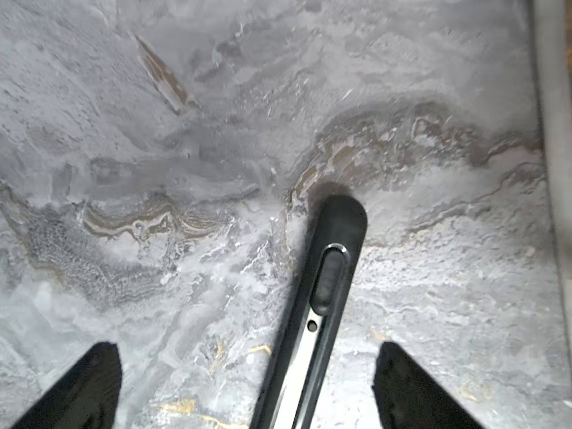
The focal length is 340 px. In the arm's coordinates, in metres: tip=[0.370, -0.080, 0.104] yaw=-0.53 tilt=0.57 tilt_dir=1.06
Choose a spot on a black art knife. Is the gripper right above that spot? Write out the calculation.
Black art knife: at (286, 407)
Where the gripper would land: (250, 286)
Error right in the image ≈ 0.019 m
Error up in the image ≈ -0.057 m
Image right, in the arm's axes = (cos(yaw), sin(yaw)) = (cos(-0.53), sin(-0.53)) = (0.863, -0.506)
Image up, in the arm's axes = (-sin(yaw), cos(yaw)) = (0.506, 0.863)
Move = error right · image right + error up · image up = 0.019 · (0.863, -0.506) + (-0.057) · (0.506, 0.863) = (-0.012, -0.059) m
Target = tip + move = (0.370, -0.080) + (-0.012, -0.059) = (0.358, -0.139) m
Distance to move = √((-0.012)² + (-0.059)²) = 0.060 m
Lined up (within 0.02 m)? 0.060 ≥ 0.02, so no
